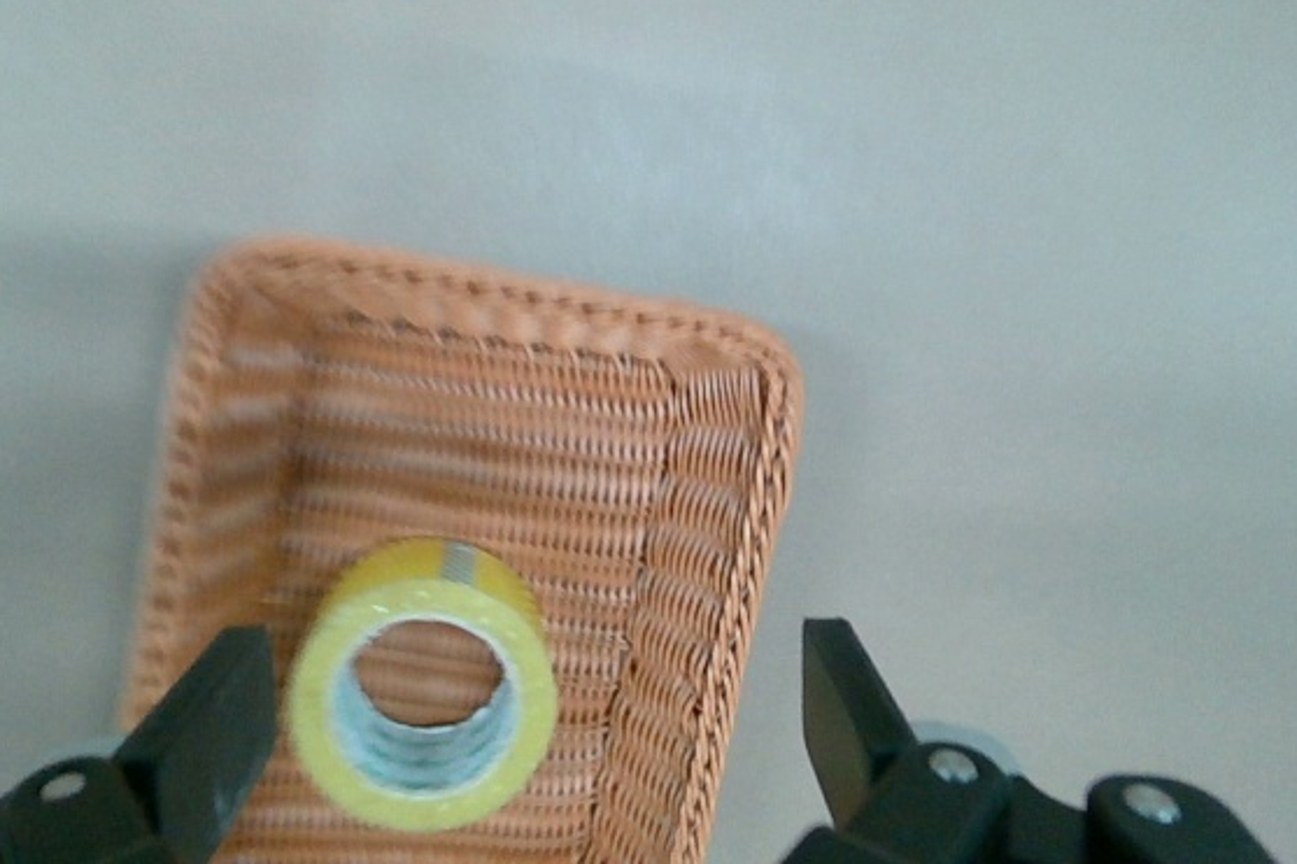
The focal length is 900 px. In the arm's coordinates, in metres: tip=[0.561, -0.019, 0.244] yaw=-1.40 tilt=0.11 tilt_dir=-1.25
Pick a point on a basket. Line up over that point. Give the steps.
Basket: at (366, 399)
Where the gripper would land: (509, 386)
Error right in the image ≈ -0.064 m
Error up in the image ≈ -0.004 m
Image right, in the arm's axes = (cos(yaw), sin(yaw)) = (cos(-1.40), sin(-1.40)) = (0.170, -0.985)
Image up, in the arm's axes = (-sin(yaw), cos(yaw)) = (0.985, 0.170)
Move = error right * image right + error up * image up = -0.064 * (0.170, -0.985) + (-0.004) * (0.985, 0.170) = (-0.015, 0.062) m
New position = tip + move = (0.561, -0.019) + (-0.015, 0.062) = (0.546, 0.043) m
Length of the move = sqrt((-0.015)^2 + 0.062^2) = 0.064 m
Already lined up (within 0.02 m)? 0.064 >= 0.02, so no
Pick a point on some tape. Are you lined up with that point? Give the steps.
Tape: at (401, 776)
Where the gripper would land: (509, 386)
Error right in the image ≈ -0.050 m
Error up in the image ≈ -0.162 m
Image right, in the arm's axes = (cos(yaw), sin(yaw)) = (cos(-1.40), sin(-1.40)) = (0.170, -0.985)
Image up, in the arm's axes = (-sin(yaw), cos(yaw)) = (0.985, 0.170)
Move = error right * image right + error up * image up = -0.050 * (0.170, -0.985) + (-0.162) * (0.985, 0.170) = (-0.168, 0.022) m
New position = tip + move = (0.561, -0.019) + (-0.168, 0.022) = (0.393, 0.003) m
Length of the move = sqrt((-0.168)^2 + 0.022^2) = 0.169 m
Lined up (within 0.02 m)? 0.169 >= 0.02, so no
